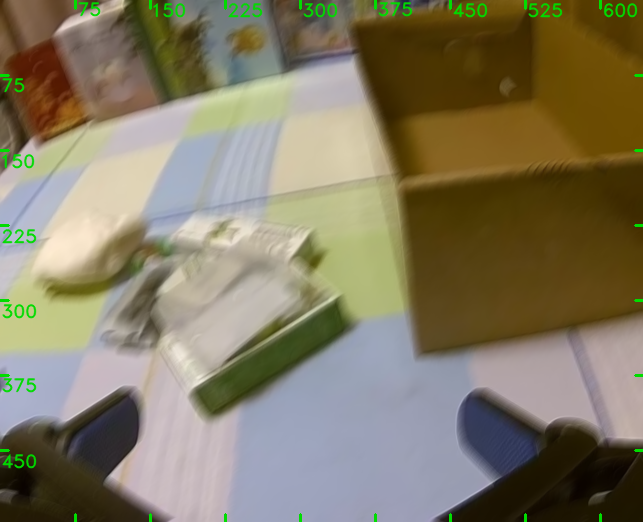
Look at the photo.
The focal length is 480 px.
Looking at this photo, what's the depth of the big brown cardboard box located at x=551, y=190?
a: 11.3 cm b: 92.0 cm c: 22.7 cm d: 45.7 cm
c
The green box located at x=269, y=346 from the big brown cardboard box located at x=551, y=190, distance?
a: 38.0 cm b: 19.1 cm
b
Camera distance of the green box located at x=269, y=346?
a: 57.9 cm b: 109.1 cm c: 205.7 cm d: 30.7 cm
d
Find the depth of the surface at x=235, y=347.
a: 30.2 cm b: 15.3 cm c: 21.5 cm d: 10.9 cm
a
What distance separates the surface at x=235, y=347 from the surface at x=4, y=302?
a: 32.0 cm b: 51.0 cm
a
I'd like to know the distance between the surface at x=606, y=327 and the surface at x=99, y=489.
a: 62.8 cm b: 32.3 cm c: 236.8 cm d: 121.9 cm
b
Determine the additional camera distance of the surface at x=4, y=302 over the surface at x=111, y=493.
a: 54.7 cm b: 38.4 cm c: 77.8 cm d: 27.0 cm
b
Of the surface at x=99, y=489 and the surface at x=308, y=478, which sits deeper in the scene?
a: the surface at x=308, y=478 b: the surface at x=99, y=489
a
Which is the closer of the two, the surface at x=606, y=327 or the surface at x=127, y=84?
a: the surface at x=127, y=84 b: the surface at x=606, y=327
b
